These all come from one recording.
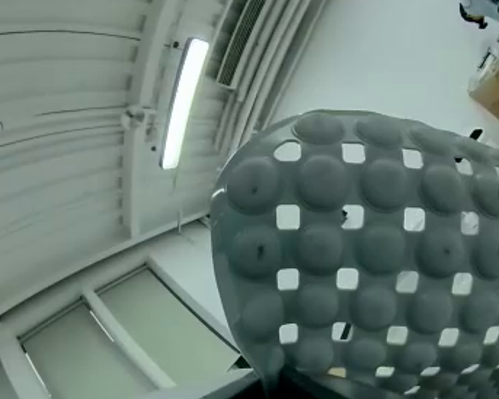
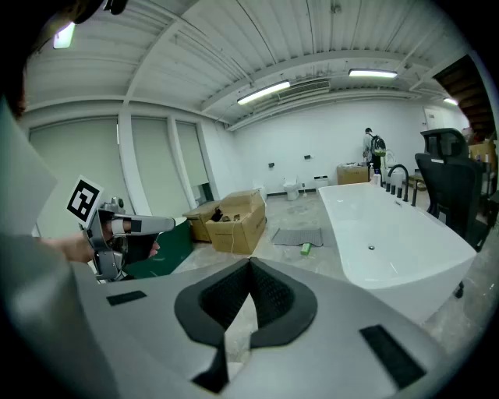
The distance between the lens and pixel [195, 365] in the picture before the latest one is 1.7 meters.
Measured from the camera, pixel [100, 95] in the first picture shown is 1.6 meters away.
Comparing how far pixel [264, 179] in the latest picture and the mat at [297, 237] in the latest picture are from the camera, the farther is pixel [264, 179] in the latest picture.
